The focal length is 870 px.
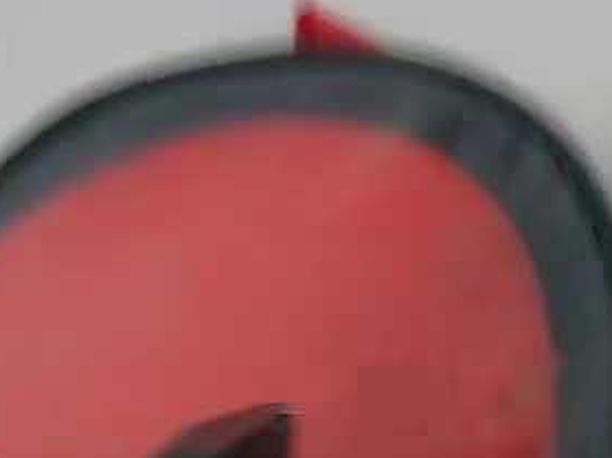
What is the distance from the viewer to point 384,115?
156mm

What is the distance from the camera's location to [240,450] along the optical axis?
0.081 m

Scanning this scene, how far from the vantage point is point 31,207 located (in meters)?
0.192

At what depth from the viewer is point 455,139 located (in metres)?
0.146

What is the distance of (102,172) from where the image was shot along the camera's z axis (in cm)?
18.8

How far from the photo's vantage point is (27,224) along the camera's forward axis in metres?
0.189

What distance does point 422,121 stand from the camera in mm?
152

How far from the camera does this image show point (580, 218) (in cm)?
12.1
